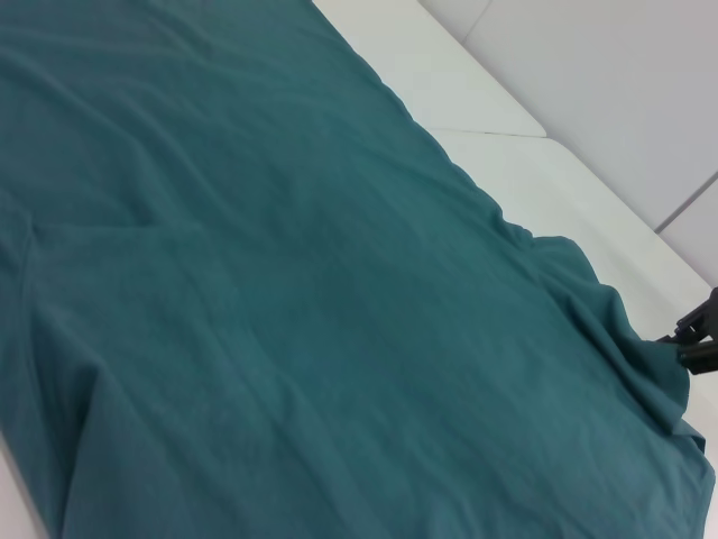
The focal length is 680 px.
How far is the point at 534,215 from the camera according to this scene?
661 mm

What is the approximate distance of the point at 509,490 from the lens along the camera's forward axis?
0.359 m

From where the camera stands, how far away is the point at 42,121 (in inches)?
14.52

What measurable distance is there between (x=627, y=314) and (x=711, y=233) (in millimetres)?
267

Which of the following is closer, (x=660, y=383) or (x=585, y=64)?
(x=660, y=383)

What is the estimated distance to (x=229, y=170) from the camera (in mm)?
432

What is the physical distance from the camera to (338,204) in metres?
0.472

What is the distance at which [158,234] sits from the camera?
13.92 inches

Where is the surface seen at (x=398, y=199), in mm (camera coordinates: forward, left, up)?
(528, -36, 57)

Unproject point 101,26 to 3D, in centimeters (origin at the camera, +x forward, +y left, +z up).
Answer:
(47.4, 17.2, 16.9)

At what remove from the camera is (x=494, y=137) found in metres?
0.764

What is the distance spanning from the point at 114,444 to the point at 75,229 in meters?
0.121

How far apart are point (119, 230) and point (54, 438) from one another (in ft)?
0.406

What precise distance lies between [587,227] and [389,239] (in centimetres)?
33.0

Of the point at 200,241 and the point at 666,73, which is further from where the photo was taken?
the point at 666,73

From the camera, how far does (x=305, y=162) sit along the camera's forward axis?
1.609 ft

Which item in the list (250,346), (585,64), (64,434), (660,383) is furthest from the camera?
(585,64)

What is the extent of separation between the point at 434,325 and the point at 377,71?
371mm

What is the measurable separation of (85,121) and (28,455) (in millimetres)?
215

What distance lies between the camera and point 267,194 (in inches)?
17.09

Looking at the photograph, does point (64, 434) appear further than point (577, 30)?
No

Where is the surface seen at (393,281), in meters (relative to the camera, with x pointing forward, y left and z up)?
(0.441, -0.027, -0.005)

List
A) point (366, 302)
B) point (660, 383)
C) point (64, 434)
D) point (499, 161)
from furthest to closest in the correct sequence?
point (499, 161), point (660, 383), point (366, 302), point (64, 434)
